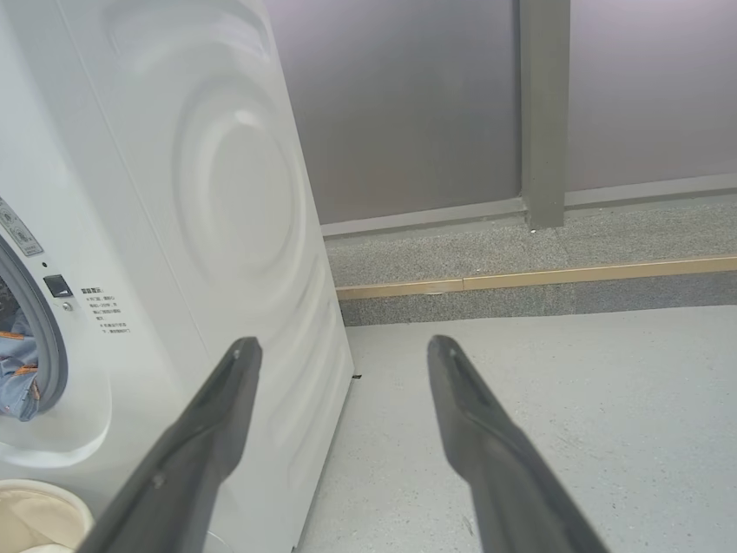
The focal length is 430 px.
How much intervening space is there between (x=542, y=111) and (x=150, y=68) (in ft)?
3.056

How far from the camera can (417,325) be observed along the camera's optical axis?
105.4 cm

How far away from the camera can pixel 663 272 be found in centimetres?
92.0

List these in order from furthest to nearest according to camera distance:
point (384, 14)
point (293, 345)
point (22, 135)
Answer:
point (384, 14) > point (293, 345) > point (22, 135)

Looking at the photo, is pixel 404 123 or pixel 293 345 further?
pixel 404 123

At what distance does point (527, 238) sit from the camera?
3.627ft

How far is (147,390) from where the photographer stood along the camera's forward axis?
1.313 ft

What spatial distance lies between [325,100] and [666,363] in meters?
0.979

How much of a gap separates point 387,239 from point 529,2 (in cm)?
65.0

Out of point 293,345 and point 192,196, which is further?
point 293,345

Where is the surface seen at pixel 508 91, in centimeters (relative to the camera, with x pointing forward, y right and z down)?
(107.9, 34.5, -45.9)

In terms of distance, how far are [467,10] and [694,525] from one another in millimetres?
1065

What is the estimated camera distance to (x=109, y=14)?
1.089ft

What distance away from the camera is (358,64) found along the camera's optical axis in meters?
1.086

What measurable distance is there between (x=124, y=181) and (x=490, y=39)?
97.2 centimetres

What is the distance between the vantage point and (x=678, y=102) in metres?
1.058

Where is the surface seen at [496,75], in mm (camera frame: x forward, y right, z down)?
(1064, 311, -494)

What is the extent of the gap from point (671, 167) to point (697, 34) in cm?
30.7

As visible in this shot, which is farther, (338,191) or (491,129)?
(338,191)

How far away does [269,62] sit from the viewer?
1.946 ft

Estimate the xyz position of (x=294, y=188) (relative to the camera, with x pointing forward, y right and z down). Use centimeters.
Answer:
(65.7, -11.5, -13.6)

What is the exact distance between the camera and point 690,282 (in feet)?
3.014

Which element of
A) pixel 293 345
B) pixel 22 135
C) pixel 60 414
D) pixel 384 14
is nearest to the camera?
pixel 22 135
